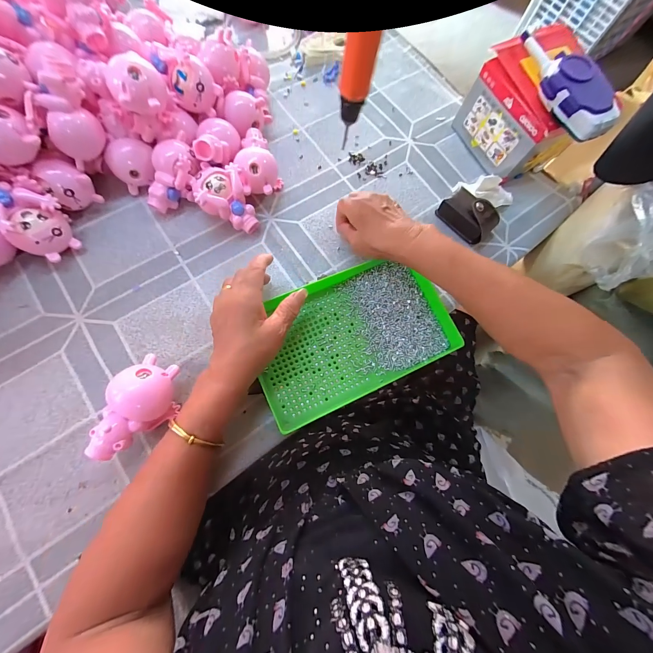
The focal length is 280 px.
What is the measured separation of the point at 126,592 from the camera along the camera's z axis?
0.208 metres

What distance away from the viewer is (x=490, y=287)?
0.943 ft

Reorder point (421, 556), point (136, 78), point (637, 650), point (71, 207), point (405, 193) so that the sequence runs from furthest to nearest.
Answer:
1. point (405, 193)
2. point (71, 207)
3. point (136, 78)
4. point (421, 556)
5. point (637, 650)

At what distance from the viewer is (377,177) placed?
0.438 metres

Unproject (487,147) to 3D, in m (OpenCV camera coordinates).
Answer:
(0.245, -0.273, 0.430)

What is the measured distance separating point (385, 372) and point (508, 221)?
30.9cm

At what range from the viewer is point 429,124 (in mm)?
463

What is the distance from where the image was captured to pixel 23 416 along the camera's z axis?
307mm

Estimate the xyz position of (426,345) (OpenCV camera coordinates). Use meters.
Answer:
(0.127, 0.024, 0.360)

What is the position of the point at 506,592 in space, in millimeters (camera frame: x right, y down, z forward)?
(104, 154, 164)

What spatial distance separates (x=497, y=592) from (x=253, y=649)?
0.479 feet

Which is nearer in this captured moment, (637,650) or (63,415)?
(637,650)

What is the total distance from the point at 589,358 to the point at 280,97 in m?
0.545

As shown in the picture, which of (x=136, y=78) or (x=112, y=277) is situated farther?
(x=112, y=277)

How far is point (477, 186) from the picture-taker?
41.1 cm

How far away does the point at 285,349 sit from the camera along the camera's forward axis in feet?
1.125

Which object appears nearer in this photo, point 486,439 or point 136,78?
point 136,78

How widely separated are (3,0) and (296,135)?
31.9cm

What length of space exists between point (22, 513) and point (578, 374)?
0.539 metres

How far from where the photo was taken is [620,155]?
1.031 feet

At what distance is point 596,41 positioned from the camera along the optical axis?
3.691 feet

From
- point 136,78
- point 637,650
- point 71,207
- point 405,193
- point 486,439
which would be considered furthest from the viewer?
point 486,439

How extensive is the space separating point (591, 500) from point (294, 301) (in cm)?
28.6
